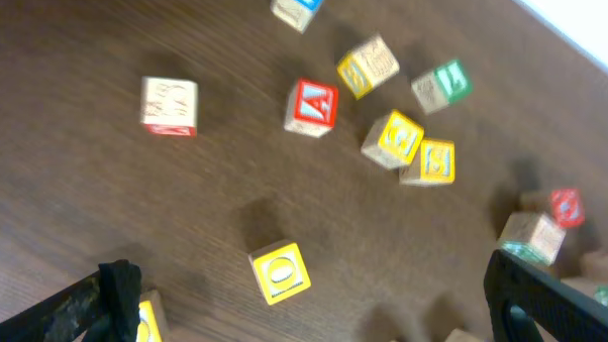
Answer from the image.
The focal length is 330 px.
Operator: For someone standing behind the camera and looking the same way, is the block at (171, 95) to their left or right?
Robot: left
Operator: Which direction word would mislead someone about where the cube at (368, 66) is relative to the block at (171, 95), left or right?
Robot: left
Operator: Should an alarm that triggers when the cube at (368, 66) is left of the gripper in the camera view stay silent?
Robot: yes
